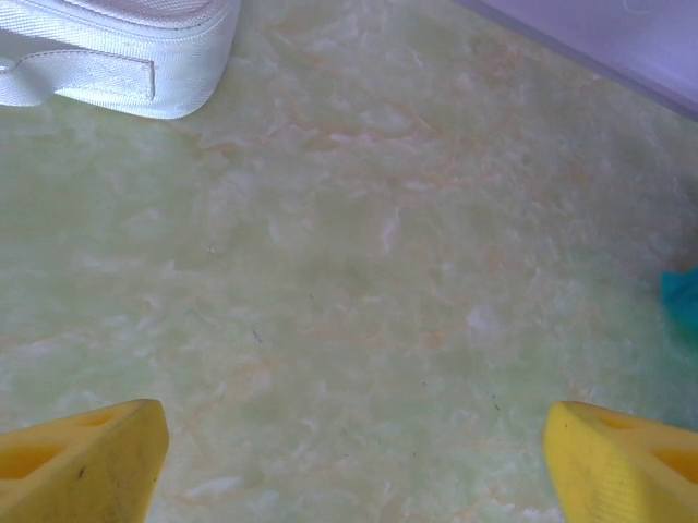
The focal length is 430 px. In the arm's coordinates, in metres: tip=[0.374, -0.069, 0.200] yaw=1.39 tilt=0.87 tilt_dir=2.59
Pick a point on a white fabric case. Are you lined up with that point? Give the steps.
White fabric case: at (148, 59)
Where the gripper would land if lowered vertically: (233, 387)
Error right in the picture ≈ -0.068 m
Error up in the picture ≈ 0.161 m
Picture right, in the arm's axes = (cos(yaw), sin(yaw)) = (cos(1.39), sin(1.39)) = (0.180, 0.984)
Picture up, in the arm's axes = (-sin(yaw), cos(yaw)) = (-0.984, 0.180)
Move = error right · picture right + error up · picture up = -0.068 · (0.180, 0.984) + 0.161 · (-0.984, 0.180) = (-0.171, -0.038) m
Goal = tip + move = (0.374, -0.069) + (-0.171, -0.038) = (0.203, -0.107) m
Distance to move = √((-0.171)² + (-0.038)²) = 0.175 m
Lined up (within 0.02 m)? 0.175 ≥ 0.02, so no
